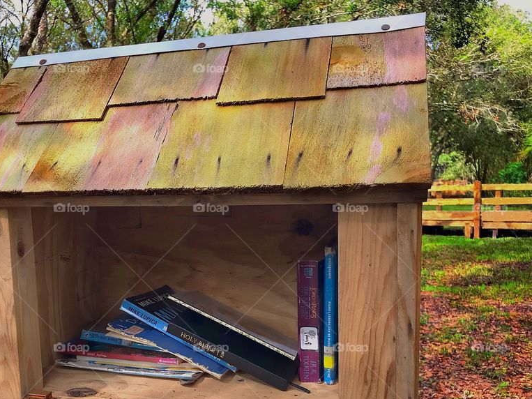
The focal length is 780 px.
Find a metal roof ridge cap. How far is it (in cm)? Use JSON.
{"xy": [229, 40], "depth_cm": 116.3}
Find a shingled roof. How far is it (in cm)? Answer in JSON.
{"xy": [210, 116], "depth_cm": 106.8}
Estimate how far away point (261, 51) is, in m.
1.13
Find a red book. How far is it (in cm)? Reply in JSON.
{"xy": [114, 352], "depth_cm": 128.4}
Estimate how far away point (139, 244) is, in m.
1.40
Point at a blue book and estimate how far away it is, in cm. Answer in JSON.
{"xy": [330, 317], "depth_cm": 113.2}
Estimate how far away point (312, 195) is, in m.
0.96
